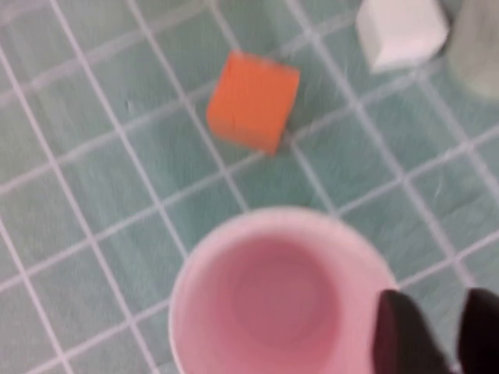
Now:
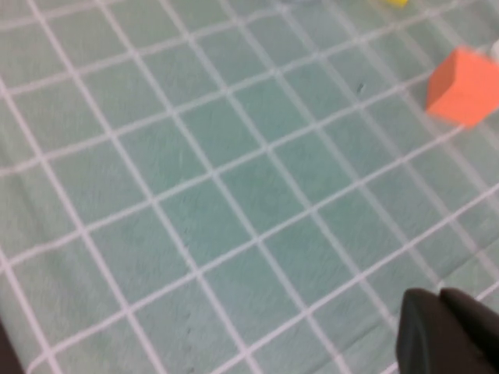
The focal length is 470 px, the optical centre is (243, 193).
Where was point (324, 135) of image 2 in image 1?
[64, 174]
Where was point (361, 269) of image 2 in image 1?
[65, 351]
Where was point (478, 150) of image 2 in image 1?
[276, 186]
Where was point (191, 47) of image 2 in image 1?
out of view
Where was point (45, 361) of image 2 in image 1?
out of view
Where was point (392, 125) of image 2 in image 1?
[161, 156]
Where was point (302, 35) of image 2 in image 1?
[65, 30]
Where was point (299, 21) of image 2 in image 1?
[66, 9]
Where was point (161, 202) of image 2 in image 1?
out of view
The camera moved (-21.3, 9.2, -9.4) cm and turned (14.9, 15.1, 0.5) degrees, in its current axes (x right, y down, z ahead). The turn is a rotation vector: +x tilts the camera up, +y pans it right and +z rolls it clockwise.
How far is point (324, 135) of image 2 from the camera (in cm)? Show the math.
In image 1: (64, 174)
Lens distortion: small
With the camera's turn undone = (64, 174) rotated by (-14.9, -15.1, -0.5) degrees = (-106, 308)
Disparity in x = -106 − 324 = -430 px
Pixels from centre = -106 − 243 = -349 px
Depth = (focal length × move right − pixels from centre × move ahead) ÷ disparity = (470 × (-21.3) − (-349) × (-9.4)) ÷ (-430) = (-10011 − 3280.6) ÷ (-430) = -13291.6 ÷ (-430) = 30.9 cm
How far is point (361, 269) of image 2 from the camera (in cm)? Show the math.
In image 1: (65, 351)
Lens distortion: small
With the camera's turn undone = (65, 351) rotated by (-14.9, -15.1, -0.5) degrees = (-138, 551)
Disparity in x = -138 − 361 = -499 px
Pixels from centre = -138 − 243 = -381 px
Depth = (focal length × move right − pixels from centre × move ahead) ÷ disparity = (470 × (-21.3) − (-381) × (-9.4)) ÷ (-499) = (-10011 − 3581.4) ÷ (-499) = -13592.4 ÷ (-499) = 27.2 cm
